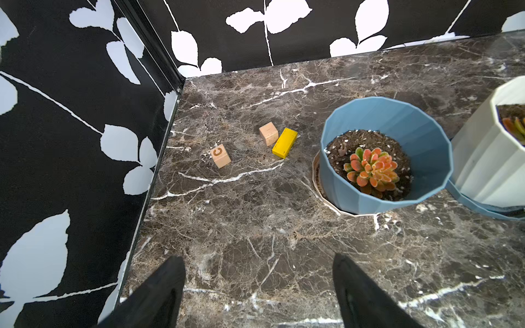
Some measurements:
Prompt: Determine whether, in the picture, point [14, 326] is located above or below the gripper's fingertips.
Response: Below

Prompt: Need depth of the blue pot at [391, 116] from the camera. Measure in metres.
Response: 0.256 m

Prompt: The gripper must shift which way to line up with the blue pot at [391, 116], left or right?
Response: Right

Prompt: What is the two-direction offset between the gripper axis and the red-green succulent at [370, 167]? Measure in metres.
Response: Right by 0.143 m; down by 0.026 m

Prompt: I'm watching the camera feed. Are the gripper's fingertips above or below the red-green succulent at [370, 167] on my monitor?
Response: Below

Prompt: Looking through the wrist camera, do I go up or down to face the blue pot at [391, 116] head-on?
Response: Up

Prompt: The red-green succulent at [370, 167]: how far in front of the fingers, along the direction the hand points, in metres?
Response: 0.141 m

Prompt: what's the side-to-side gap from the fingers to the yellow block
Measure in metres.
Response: Right by 0.064 m

